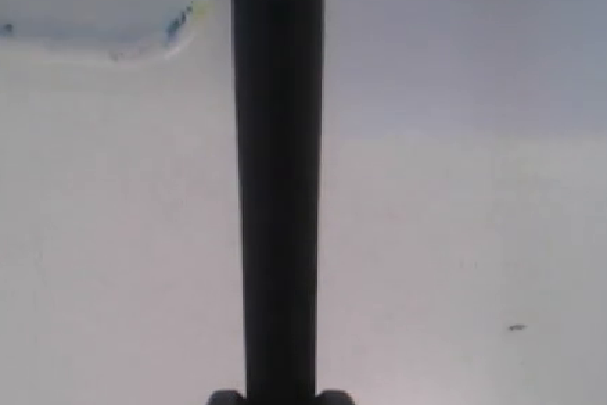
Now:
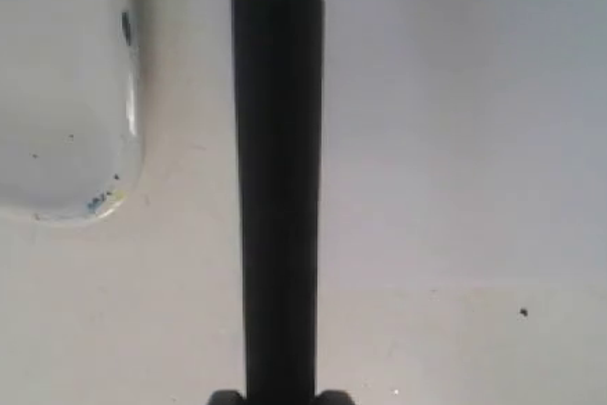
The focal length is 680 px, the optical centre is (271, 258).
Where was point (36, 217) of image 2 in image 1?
[113, 54]
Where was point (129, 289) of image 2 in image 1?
[212, 146]
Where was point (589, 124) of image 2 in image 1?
out of view
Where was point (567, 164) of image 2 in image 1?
out of view
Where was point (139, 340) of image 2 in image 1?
[224, 208]
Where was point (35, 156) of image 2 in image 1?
out of view
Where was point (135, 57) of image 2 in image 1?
out of view
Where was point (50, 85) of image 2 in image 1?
out of view
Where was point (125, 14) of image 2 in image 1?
out of view
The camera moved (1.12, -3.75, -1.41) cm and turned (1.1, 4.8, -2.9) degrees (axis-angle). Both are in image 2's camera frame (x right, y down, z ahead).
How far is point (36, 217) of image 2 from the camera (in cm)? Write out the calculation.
Match in image 1: (113, 54)
Lens distortion: small
With the camera's turn undone = (113, 54) rotated by (-1.1, -4.8, 2.9) degrees = (63, 54)
Disparity in y = 54 − 217 = -163 px
Pixels from centre = 54 − 258 = -204 px
Depth = (focal length × move down − pixels from centre × move ahead) / disparity = (680 × (-3.75) − (-204) × (-1.41)) / (-163) = (-2550 − 287.64) / (-163) = -2837.64 / (-163) = 17.4 cm
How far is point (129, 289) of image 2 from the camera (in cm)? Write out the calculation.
Match in image 1: (212, 146)
Lens distortion: small
With the camera's turn undone = (212, 146) rotated by (-1.1, -4.8, 2.9) degrees = (160, 154)
Disparity in y = 154 − 289 = -135 px
Pixels from centre = 154 − 258 = -104 px
Depth = (focal length × move down − pixels from centre × move ahead) / disparity = (680 × (-3.75) − (-104) × (-1.41)) / (-135) = (-2550 − 146.64) / (-135) = -2696.64 / (-135) = 20.0 cm
